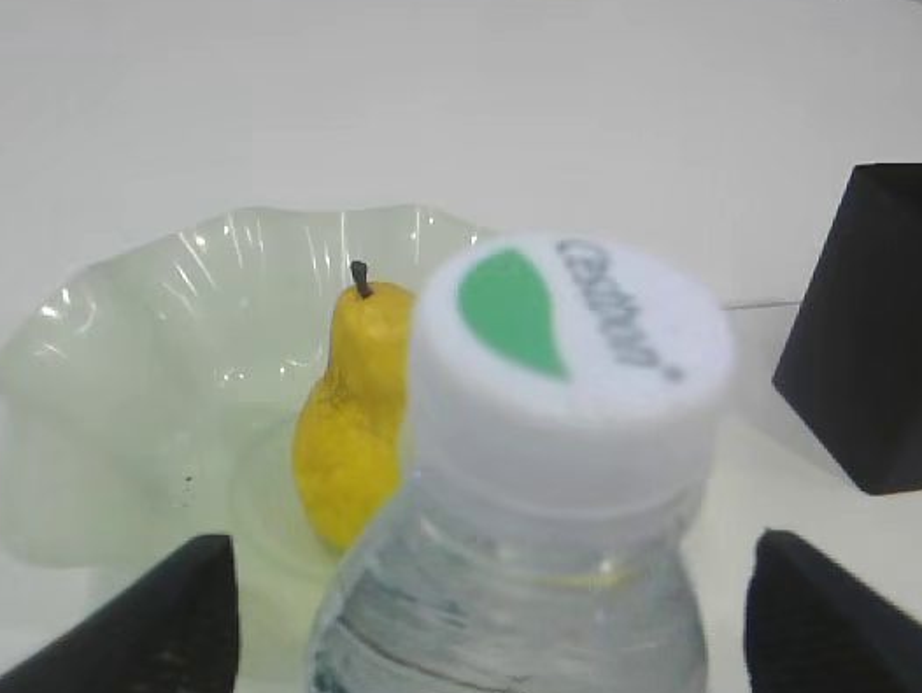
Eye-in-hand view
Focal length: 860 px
Suppose the pear leans over sideways onto the bottle @ 505,658. Which side of the pear should be propped, left or right, camera's view?

Right.

If pixel rows were numbered from the bottom of the photo upward, which of the pear or the bottle @ 505,658 would sit on a lower-numbered row?

The bottle.

Suppose the pear stays put and the bottle @ 505,658 is blown toward it. Would the bottle @ 505,658 drift to the right in the photo?

No.

If the plate @ 155,385 were pushed directly away from the centre of the photo, which way would it move in the image, right or left?

Left.

Would a student be correct in claiming the camera is closer to the pear than to the bottle @ 505,658?

No.

